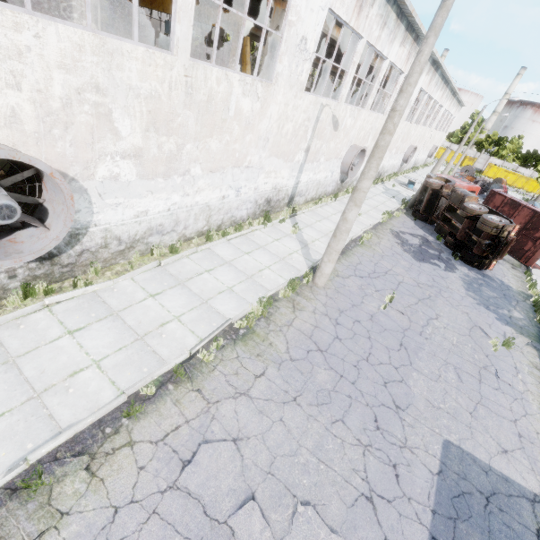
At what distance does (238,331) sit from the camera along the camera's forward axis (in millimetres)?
7547

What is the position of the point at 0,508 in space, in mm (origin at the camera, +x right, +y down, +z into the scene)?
(-3629, 3206, 3923)

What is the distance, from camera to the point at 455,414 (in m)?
7.28

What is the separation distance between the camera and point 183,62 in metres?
6.77

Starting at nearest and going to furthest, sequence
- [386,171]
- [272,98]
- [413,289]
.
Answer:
1. [272,98]
2. [413,289]
3. [386,171]

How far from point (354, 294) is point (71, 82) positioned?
960 centimetres

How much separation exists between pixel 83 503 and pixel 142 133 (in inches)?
284

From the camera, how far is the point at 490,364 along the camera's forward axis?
9.26 meters

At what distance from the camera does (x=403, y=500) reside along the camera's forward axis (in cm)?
535

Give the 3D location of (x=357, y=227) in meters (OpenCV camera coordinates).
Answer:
(4.92, -2.37, 16.01)

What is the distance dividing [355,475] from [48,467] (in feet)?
16.9

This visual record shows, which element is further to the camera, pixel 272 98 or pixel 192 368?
pixel 272 98

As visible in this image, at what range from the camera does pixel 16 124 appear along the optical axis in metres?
5.03

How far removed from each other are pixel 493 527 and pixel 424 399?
8.10ft

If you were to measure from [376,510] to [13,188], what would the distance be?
39.2 ft

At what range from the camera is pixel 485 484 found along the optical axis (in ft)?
19.8

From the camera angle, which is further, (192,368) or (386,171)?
(386,171)

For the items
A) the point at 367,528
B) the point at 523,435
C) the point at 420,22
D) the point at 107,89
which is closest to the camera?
the point at 367,528

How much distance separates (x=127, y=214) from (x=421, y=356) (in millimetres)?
9440

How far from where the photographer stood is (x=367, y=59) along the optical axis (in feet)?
64.9

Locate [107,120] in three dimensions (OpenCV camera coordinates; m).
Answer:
(-3.52, -3.23, 6.14)

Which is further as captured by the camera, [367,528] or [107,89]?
[107,89]

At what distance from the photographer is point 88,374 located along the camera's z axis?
18.5ft
